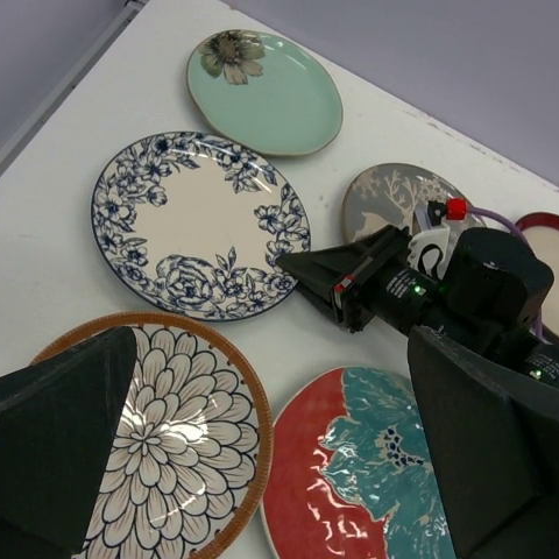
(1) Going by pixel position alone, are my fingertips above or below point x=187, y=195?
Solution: below
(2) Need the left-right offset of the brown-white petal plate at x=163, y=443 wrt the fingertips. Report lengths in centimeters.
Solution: left: 9.3 centimeters
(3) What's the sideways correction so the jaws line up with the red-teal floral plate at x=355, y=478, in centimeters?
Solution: right: 6.6 centimeters
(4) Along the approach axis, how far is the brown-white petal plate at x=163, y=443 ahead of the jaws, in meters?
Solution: roughly 0.049 meters
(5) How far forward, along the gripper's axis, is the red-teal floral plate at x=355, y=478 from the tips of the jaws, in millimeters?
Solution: roughly 40 millimeters
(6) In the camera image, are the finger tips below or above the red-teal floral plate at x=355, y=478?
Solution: above
